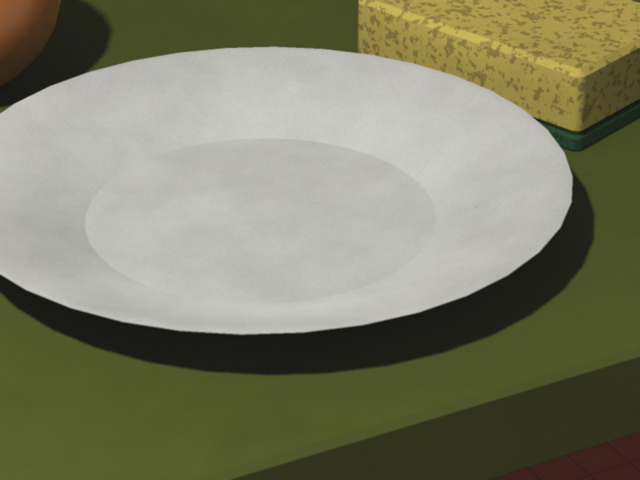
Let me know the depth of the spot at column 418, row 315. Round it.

Roughly 0.66 m

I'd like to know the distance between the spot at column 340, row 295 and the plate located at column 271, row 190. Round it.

Roughly 0.07 m

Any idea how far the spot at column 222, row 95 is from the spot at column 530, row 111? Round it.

Roughly 0.10 m

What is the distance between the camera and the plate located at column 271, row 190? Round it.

Roughly 0.72 m

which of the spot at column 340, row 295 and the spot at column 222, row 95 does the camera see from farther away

The spot at column 222, row 95

